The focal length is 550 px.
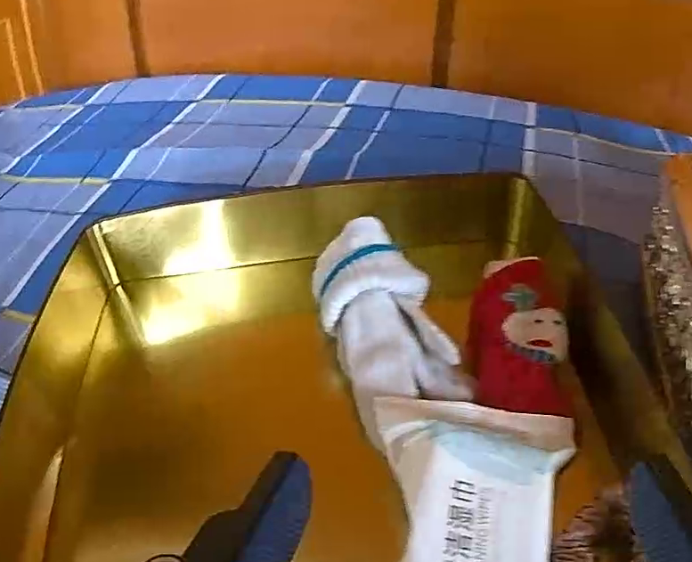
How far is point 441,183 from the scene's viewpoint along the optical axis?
31.8cm

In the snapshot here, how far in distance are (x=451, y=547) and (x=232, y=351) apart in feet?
0.564

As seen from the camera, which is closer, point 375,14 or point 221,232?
point 221,232

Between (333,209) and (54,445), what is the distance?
0.208 metres

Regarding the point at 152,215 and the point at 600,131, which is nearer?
the point at 152,215

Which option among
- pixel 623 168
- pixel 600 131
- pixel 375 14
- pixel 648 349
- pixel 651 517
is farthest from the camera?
pixel 375 14

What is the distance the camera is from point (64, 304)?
283 millimetres

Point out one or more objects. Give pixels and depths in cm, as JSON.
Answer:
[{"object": "wet-wipe pack", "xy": [465, 547], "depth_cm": 16.3}, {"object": "white sock", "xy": [376, 306], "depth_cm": 26.2}, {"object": "gold tray", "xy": [171, 422], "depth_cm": 26.6}, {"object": "red sock", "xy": [518, 342], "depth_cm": 24.1}]

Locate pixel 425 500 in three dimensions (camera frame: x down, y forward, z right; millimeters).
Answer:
(75, 176, 25)

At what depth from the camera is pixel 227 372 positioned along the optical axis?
28.7 centimetres

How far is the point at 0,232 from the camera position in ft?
1.356

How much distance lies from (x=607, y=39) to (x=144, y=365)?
50.3cm

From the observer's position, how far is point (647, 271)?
10.87 inches

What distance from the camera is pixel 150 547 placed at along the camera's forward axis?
216 mm

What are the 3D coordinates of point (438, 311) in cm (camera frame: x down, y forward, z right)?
(1.7, 30.3, 5.2)

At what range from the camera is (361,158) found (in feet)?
1.432

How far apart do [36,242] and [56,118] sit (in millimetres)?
277

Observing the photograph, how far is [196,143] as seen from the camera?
1.577 ft
